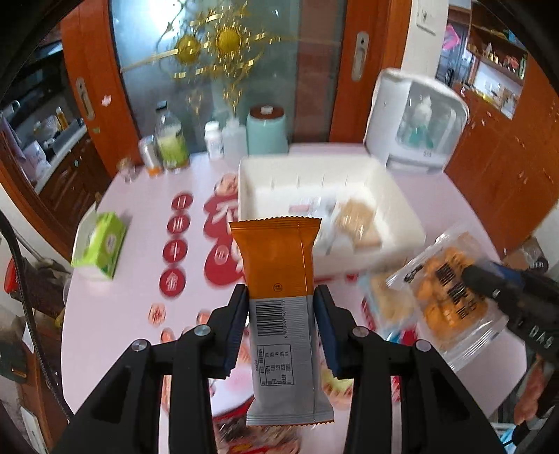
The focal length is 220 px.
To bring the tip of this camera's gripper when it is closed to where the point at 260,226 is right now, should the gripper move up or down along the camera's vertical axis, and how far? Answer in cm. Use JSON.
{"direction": "up", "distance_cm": 4.0}

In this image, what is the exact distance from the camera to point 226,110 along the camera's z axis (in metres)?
0.517

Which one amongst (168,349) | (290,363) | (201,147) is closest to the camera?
(168,349)

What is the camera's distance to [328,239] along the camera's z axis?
0.367m

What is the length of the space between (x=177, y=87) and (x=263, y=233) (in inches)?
22.58

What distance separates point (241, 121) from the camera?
1.800 feet

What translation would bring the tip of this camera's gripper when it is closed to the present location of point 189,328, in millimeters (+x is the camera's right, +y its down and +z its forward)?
(-143, 114, 174)

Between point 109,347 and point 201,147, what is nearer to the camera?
point 109,347

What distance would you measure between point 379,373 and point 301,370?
52 mm

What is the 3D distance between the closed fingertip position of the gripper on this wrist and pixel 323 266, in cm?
20.3

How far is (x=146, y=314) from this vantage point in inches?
12.24

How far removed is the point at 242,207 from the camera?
0.351 m

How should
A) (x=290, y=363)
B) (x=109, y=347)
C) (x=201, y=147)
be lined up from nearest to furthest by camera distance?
(x=290, y=363), (x=109, y=347), (x=201, y=147)

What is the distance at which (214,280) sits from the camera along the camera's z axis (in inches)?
14.05

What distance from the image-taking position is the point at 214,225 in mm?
425

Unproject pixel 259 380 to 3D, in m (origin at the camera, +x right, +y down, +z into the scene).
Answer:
(-0.010, 0.074, 0.093)

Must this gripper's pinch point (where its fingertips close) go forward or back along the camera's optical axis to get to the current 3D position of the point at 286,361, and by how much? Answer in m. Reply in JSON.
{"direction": "back", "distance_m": 0.035}

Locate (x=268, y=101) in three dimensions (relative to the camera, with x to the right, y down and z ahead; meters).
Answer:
(-0.027, -0.382, 0.522)

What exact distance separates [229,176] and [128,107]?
377 mm

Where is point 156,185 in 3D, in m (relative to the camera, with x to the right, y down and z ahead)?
(-0.325, -0.136, 0.501)

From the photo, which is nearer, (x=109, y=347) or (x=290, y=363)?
(x=290, y=363)

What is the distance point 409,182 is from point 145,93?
0.796 meters

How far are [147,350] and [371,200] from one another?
51.0 centimetres

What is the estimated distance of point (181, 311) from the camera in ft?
1.050

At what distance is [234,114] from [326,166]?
1.010 feet

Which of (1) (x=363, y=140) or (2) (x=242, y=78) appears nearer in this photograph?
(2) (x=242, y=78)

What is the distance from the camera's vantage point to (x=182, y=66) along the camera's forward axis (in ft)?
1.262
